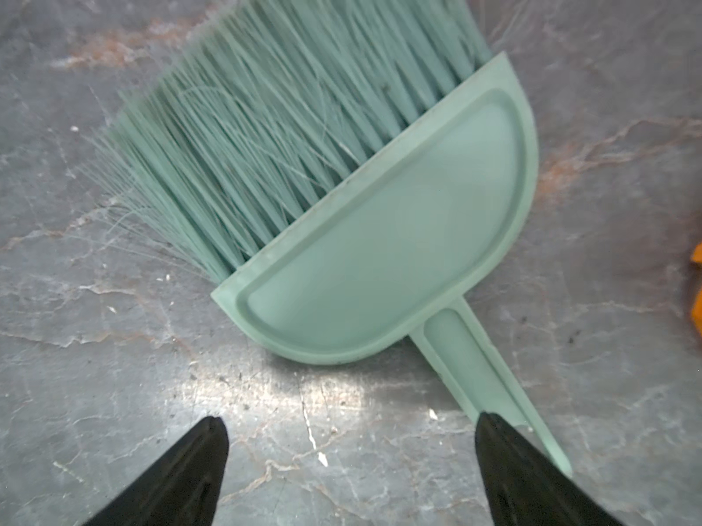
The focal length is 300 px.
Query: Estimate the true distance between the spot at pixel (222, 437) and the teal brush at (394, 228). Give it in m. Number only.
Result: 0.086
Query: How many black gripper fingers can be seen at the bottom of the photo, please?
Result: Two gripper fingers.
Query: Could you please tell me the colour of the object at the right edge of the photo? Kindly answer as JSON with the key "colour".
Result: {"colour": "orange"}
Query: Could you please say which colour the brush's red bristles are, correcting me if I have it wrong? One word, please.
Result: Green
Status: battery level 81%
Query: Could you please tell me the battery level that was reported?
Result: The reported battery level is 81%.
